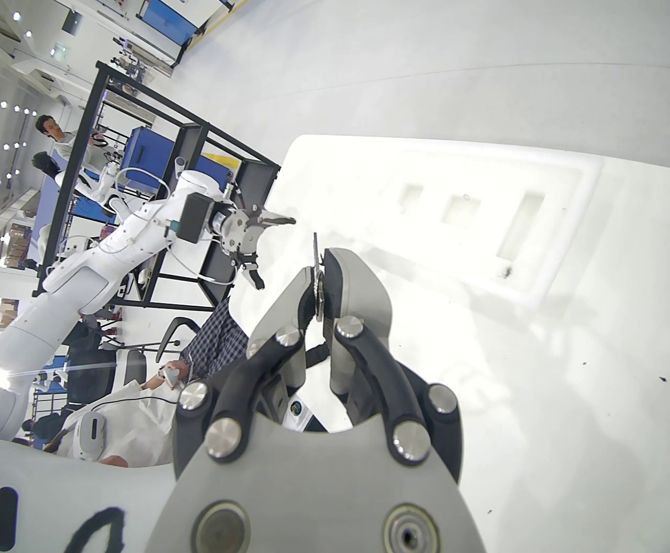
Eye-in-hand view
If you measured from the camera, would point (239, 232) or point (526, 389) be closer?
Point (526, 389).
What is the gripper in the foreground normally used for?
It is used for grasping and holding objects.
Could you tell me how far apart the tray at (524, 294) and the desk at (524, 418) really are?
16.7 centimetres.
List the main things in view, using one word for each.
Gripper, table, tray, robot, frame, people, floor
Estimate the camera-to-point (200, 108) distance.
340.8 centimetres.
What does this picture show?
A robot gripper holds a thin metal item over a white table with a recessed white tray, with another robot arm and people in a workshop-like room behind.
